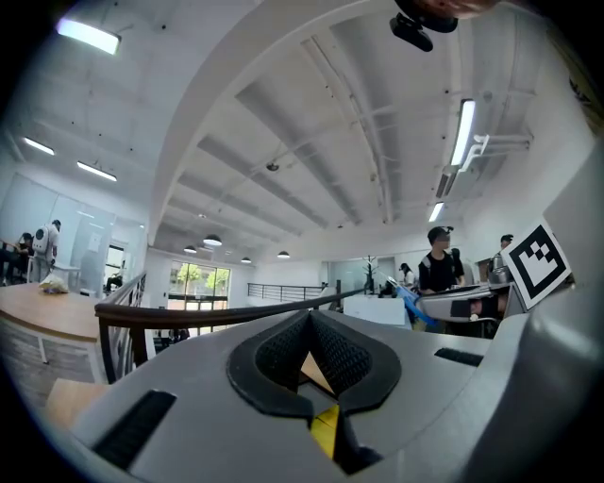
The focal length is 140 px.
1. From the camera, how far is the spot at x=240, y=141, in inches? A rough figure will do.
91 inches
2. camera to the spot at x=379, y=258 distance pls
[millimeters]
5221 millimeters
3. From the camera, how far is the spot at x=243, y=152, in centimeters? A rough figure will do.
258 centimeters
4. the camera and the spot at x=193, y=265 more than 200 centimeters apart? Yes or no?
yes
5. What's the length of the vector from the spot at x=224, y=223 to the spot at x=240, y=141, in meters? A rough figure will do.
3.43 meters
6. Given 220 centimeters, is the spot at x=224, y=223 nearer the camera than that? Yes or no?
no
